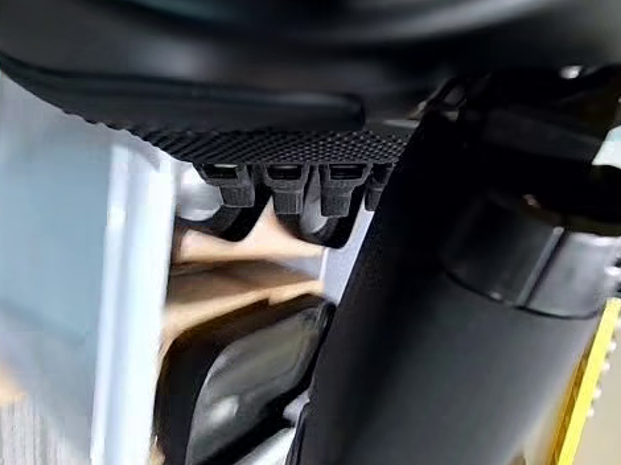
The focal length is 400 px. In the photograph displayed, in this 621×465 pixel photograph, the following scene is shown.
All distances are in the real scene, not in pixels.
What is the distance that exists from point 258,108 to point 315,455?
0.269ft

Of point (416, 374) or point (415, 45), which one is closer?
point (415, 45)

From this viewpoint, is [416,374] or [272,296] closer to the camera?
[416,374]

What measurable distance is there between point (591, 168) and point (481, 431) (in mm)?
56

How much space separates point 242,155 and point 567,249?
7.2 centimetres

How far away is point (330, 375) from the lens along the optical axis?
94 millimetres

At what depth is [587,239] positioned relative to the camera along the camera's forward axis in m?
0.062

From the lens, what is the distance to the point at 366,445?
8.9 cm

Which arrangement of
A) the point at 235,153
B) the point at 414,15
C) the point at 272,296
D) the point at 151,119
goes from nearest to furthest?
the point at 414,15 < the point at 151,119 < the point at 235,153 < the point at 272,296

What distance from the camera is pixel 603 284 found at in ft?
0.220

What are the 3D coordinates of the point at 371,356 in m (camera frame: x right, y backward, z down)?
(0.013, -0.084, 0.026)

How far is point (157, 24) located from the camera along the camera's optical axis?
0.183 ft

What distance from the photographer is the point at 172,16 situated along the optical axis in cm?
5.5

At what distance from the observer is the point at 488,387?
0.077 meters

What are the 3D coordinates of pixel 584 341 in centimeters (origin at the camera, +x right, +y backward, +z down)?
(5.3, -7.6, 2.1)

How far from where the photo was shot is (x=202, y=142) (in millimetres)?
95

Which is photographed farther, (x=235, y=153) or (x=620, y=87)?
(x=235, y=153)

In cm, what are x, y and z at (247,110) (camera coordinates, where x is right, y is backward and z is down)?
(-1.0, -6.7, -2.0)

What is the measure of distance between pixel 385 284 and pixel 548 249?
3.0cm

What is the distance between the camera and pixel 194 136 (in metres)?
0.093

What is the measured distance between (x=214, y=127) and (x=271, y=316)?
329 mm

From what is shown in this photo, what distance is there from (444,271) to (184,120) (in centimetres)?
5.4

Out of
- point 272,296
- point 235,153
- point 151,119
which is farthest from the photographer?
point 272,296
